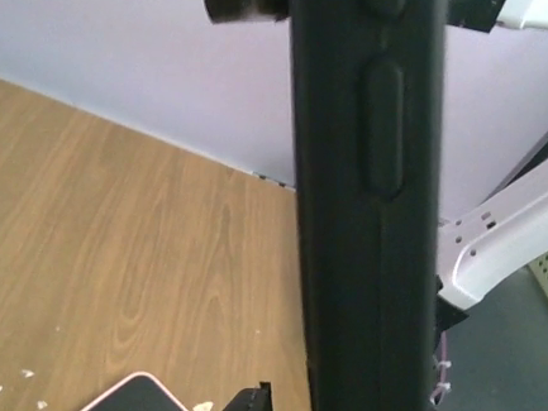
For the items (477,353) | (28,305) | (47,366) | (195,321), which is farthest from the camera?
(477,353)

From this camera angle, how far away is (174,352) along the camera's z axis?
1.427 feet

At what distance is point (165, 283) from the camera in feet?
1.587

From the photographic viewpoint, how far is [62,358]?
393 mm

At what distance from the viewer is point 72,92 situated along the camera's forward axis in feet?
2.202

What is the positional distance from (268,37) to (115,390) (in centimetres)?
43.3

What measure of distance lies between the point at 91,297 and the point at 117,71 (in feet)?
1.072

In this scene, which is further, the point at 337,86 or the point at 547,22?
the point at 547,22

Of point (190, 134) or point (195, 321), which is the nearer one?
point (195, 321)

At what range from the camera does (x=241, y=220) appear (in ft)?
1.952

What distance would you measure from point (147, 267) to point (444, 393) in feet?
1.154

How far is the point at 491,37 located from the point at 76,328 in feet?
1.842

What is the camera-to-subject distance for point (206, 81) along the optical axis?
0.658m

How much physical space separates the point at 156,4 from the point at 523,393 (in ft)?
2.131

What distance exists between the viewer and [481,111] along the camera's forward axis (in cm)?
67.2

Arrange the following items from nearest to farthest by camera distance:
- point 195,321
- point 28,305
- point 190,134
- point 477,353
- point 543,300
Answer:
point 28,305 < point 195,321 < point 477,353 < point 190,134 < point 543,300

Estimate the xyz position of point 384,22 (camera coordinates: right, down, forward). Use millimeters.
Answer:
(9, -15, 42)

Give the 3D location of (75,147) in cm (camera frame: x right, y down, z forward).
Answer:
(-21.3, -6.2, 56.4)

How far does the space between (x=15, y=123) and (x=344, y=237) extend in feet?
1.908

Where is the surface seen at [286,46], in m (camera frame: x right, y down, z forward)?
(0.017, -0.195, 0.625)

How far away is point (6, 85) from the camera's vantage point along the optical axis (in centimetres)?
58.9

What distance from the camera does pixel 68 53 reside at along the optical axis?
639 millimetres

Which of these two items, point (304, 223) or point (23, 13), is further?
point (23, 13)
